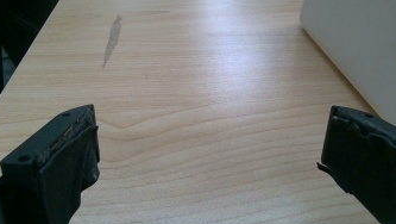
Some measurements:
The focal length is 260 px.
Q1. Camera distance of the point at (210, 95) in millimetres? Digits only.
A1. 185

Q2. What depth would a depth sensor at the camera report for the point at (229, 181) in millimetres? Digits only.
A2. 136

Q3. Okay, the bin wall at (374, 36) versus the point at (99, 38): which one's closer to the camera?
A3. bin wall at (374, 36)

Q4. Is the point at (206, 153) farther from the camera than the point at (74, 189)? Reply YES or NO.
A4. YES.

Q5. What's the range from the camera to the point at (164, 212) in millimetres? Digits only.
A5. 123

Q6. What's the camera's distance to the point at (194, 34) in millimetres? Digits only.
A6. 247

